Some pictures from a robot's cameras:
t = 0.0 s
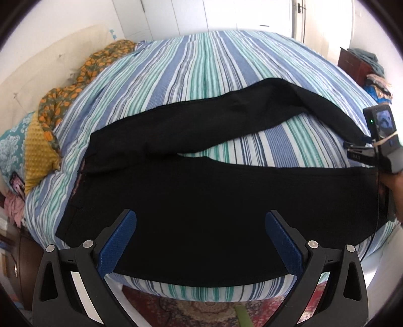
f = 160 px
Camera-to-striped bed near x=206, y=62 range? About 0.578 metres.
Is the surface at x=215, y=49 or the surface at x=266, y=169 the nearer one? The surface at x=266, y=169.
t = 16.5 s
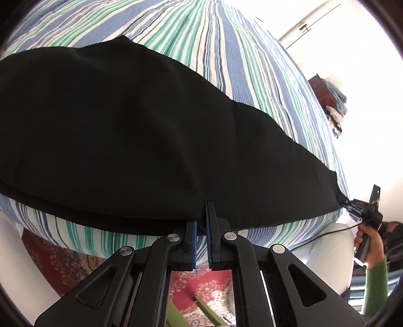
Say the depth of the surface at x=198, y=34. About 0.299 metres.
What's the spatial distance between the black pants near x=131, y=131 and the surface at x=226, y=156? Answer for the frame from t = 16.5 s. About 0.108 metres.
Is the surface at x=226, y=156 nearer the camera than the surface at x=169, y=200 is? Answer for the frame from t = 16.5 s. No.
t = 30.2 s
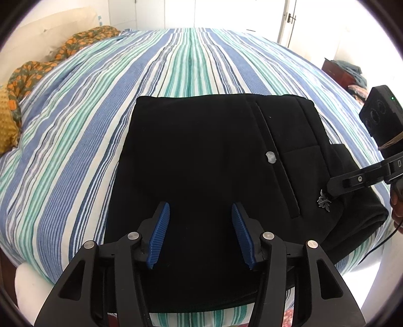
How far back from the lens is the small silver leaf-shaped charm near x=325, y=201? About 0.124 metres.
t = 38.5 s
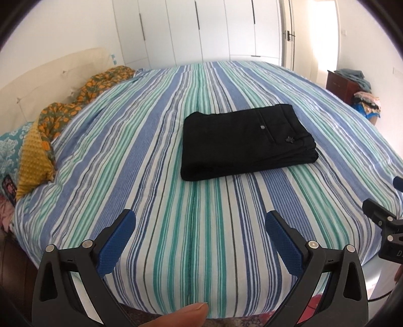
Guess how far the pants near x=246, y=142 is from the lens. About 0.315 metres.
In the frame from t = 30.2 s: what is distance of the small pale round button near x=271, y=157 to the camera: About 0.141 metres.
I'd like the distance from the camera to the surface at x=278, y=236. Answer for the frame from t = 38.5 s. About 0.082 metres.
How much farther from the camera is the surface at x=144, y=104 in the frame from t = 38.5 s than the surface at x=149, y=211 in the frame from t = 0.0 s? 0.388 metres.
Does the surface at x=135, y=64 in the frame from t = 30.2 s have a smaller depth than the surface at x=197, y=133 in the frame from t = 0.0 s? No.
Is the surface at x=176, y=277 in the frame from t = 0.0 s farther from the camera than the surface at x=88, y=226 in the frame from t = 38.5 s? No.
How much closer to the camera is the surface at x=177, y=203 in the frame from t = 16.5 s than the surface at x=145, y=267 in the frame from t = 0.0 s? 0.080 metres.
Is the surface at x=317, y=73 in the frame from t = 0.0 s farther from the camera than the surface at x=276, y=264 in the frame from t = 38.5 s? Yes.
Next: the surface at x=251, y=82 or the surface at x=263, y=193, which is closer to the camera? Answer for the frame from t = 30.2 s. The surface at x=263, y=193.
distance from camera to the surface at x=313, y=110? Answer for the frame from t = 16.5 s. About 0.514 metres.
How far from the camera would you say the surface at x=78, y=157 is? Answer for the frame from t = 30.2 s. About 0.181 metres.
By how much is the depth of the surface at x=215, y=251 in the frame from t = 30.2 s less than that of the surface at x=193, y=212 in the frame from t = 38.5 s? 0.143 metres.
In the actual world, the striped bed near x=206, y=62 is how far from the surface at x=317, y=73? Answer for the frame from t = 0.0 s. About 0.509 metres.
